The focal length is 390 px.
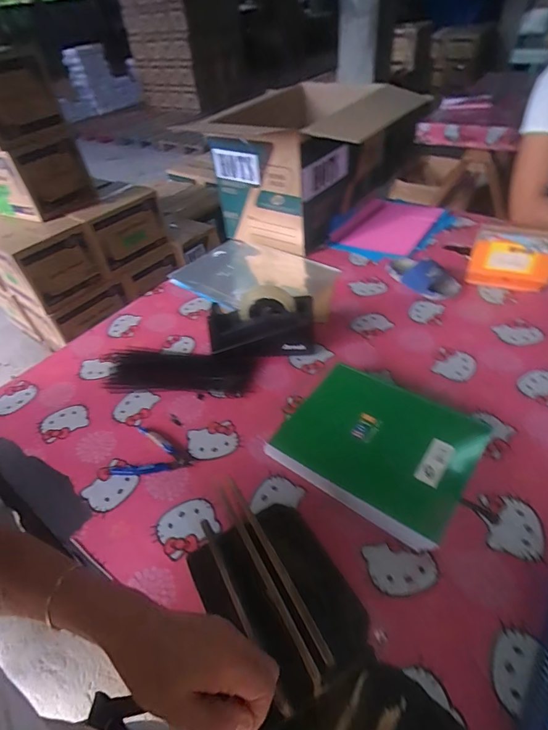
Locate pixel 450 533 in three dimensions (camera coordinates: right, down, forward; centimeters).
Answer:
(22.4, 21.5, 49.6)

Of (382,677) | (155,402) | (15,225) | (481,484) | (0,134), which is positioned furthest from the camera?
(15,225)

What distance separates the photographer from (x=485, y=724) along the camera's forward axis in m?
0.374

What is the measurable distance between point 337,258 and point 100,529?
2.703ft

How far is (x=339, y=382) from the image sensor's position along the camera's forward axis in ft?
2.028

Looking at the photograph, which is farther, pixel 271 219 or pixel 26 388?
pixel 271 219

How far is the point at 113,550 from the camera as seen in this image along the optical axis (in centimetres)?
52.1

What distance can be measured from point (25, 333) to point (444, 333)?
246.4 centimetres

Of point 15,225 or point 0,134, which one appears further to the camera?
point 15,225

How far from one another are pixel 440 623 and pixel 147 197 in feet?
7.427

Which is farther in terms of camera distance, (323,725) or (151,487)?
(151,487)

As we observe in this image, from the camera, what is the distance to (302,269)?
41.76 inches

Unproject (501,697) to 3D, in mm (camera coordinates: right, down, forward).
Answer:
(226, 331, 388)

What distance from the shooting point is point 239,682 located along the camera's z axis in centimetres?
28.5

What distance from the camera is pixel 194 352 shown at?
81.4cm

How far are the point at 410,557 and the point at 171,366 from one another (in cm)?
53.6

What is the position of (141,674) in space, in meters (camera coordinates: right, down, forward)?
(-0.095, 0.221, 0.278)

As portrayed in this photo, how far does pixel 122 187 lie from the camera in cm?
209.9

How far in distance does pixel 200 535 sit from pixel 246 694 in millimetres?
256

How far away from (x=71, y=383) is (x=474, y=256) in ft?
3.004

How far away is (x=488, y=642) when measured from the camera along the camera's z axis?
1.377ft

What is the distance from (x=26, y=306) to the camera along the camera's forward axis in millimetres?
2002

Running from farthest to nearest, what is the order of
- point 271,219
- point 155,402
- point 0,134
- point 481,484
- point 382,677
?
point 0,134 > point 271,219 > point 155,402 > point 481,484 > point 382,677
